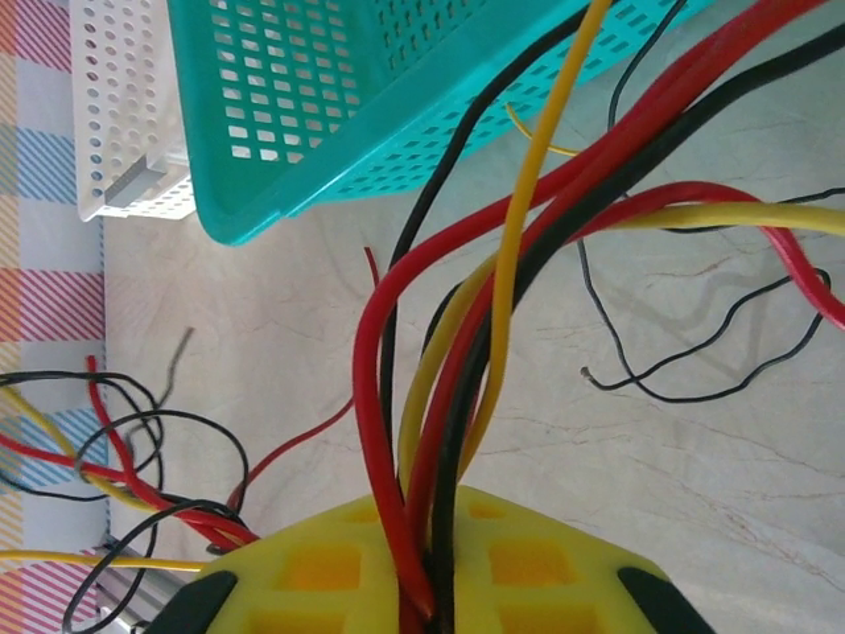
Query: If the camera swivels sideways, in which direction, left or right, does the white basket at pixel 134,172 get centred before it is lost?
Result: left
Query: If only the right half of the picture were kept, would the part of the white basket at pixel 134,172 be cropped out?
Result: yes
